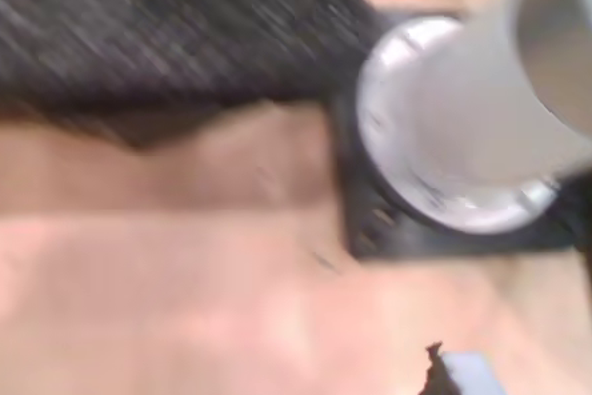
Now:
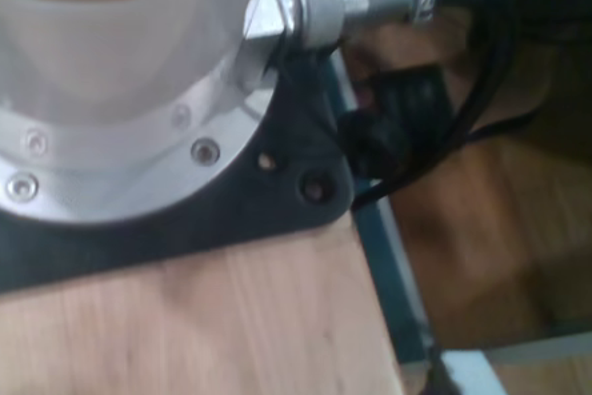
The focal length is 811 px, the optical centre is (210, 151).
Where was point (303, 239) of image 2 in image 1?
[558, 259]
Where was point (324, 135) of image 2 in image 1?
[573, 202]
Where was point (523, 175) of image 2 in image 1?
hidden
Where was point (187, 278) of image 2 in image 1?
[499, 270]
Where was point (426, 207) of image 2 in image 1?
hidden
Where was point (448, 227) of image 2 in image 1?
hidden
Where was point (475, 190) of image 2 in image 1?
hidden
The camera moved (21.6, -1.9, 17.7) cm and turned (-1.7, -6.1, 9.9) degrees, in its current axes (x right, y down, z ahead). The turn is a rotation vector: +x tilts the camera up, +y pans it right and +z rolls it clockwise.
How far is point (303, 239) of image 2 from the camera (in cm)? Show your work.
Same point in image 1: (558, 259)
Lens distortion: small
With the camera's turn undone = (558, 259) rotated by (1.7, 6.1, -9.9) degrees = (676, 168)
Disparity in x = 676 − 303 = 373 px
Pixels from centre = 676 − 210 = 466 px
Depth = (focal length × move right − pixels from centre × move ahead) / disparity = (811 × 21.6 − 466 × 17.7) / 373 = (17517.6 − 8248.2) / 373 = 9269.4 / 373 = 24.9 cm
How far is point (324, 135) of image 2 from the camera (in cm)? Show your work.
Same point in image 1: (573, 202)
Lens distortion: small
With the camera's turn undone = (573, 202) rotated by (1.7, 6.1, -9.9) degrees = (683, 106)
Disparity in x = 683 − 324 = 359 px
Pixels from centre = 683 − 210 = 473 px
Depth = (focal length × move right − pixels from centre × move ahead) / disparity = (811 × 21.6 − 473 × 17.7) / 359 = (17517.6 − 8372.1) / 359 = 9145.5 / 359 = 25.5 cm
